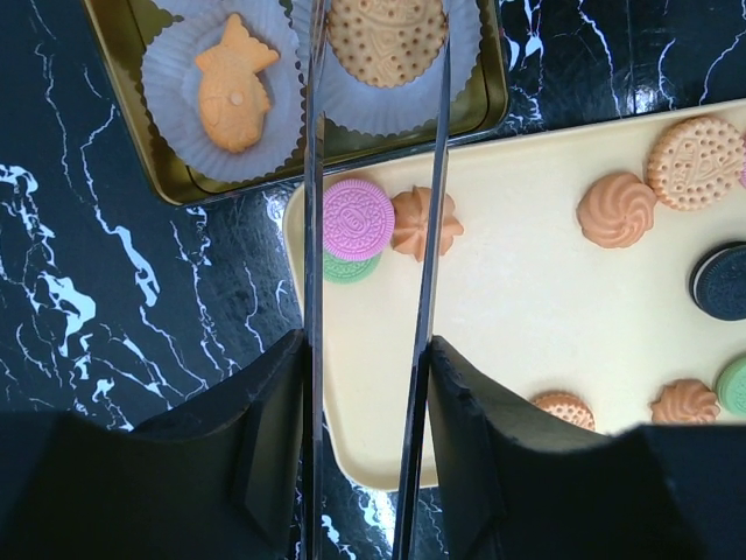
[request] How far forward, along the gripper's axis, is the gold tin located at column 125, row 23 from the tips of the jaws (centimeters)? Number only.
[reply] 15.3
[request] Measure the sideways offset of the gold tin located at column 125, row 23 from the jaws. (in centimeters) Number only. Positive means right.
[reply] -11.9
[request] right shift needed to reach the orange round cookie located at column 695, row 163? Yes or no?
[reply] Yes.
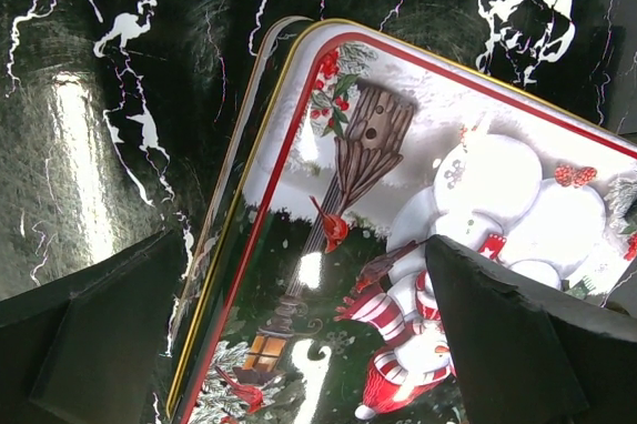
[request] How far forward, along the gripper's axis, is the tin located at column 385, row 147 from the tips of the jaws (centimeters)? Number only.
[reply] 1.1
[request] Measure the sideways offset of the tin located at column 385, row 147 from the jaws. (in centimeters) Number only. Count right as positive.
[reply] 2.5
